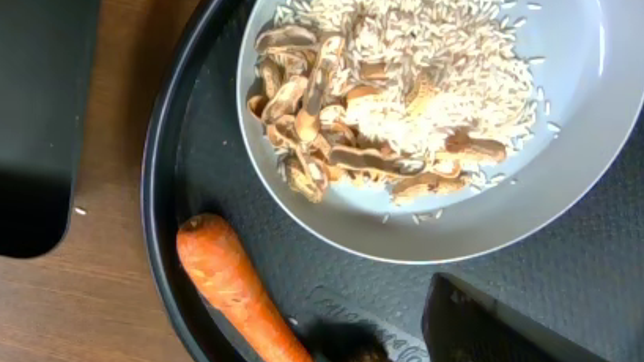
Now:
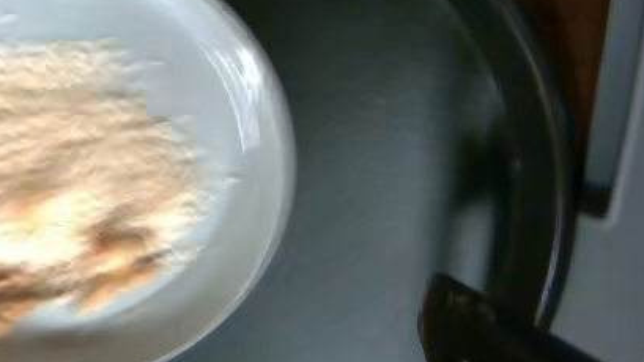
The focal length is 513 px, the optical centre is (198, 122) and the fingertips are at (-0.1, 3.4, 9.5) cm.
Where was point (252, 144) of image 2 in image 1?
[581, 101]
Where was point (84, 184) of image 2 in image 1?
[456, 90]
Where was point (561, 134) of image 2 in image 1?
out of view
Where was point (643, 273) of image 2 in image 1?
out of view
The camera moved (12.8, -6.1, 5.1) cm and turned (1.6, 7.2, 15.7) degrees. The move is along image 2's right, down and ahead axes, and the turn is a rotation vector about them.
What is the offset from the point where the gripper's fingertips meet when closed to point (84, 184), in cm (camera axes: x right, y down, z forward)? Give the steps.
Match in image 1: (456, 90)
Lens distortion: small
Corrected for the turn = (456, 90) rotated by (-1.6, -7.2, -15.7) degrees = (365, 49)
Shift in x = 365 − 84 = 281 px
Pixels from centre = 365 − 198 = 167 px
Depth = (focal length × move right − pixels from centre × move ahead) / shift = (513 × 12.8 − 167 × 5.1) / 281 = (6566.4 − 851.7) / 281 = 5714.7 / 281 = 20.3 cm
Right of the camera = (x − centre x) × depth / focal length = (84 − 198) × 20.3 / 513 = -4.5 cm
Down from the camera = (y − centre y) × depth / focal length = (184 − 122) × 20.3 / 513 = 2.5 cm
Offset = (right, down, depth) − fingertips = (-4.5, 2.5, 20.3) − (-0.1, 3.4, 9.5) = (-4.4, -0.9, 10.8) cm
If I closed now, would that point be between the fingertips? no
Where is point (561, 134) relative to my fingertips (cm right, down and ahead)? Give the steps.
Match in image 1: out of view, so can't triangulate
Estimated depth ≈ 24.0 cm
Right of the camera ≈ 17.2 cm
Down from the camera ≈ 0.6 cm
Offset = (right, down, depth) − fingertips = (17.2, 0.6, 24.0) − (-0.1, 3.4, 9.5) = (17.3, -2.8, 14.5) cm
If I closed now, would that point be between the fingertips? no
